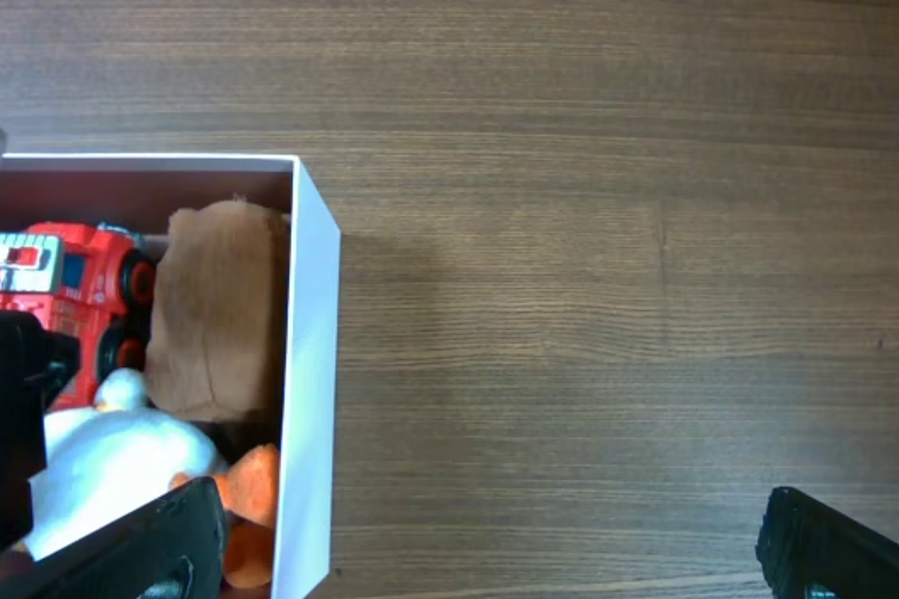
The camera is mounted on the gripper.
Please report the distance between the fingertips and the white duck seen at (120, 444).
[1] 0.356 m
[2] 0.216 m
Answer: 2
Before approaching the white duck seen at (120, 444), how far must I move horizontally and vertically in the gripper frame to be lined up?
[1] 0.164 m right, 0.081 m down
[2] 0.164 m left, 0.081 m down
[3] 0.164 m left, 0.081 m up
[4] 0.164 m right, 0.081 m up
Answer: 2
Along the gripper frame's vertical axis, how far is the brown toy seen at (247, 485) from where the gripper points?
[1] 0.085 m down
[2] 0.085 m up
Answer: 1
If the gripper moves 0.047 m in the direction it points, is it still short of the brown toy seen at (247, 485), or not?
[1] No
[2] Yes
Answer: 2
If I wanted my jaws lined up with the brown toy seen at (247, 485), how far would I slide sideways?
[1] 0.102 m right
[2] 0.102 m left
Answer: 2
